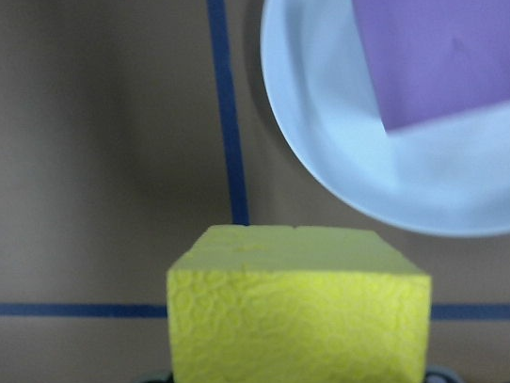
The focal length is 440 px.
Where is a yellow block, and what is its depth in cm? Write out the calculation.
Pixel: (298, 321)
Edge pixels: (168, 317), (429, 317)
Apparent span = 429 - 168 = 261 px
Real span: about 6.2 cm
Distance from the camera = focal length * real span / apparent span = 440 * 6.2 / 261 = 10.5 cm
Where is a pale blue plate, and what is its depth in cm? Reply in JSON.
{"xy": [328, 184], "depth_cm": 22.4}
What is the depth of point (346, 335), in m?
0.10
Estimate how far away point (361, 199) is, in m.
0.23
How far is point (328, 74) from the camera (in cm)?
22.5
